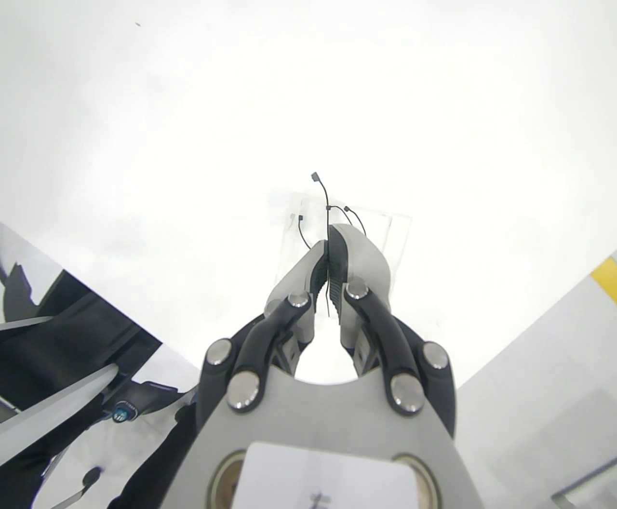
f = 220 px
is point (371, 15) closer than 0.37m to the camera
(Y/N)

Y

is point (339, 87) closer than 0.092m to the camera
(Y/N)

N

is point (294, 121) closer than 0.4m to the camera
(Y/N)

Y

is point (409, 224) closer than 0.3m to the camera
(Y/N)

Y

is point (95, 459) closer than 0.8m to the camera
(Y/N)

N

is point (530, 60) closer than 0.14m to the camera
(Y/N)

N

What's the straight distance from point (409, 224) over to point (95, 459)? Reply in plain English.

1.957m or so.

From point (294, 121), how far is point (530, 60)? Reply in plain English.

My estimate is 0.202m.

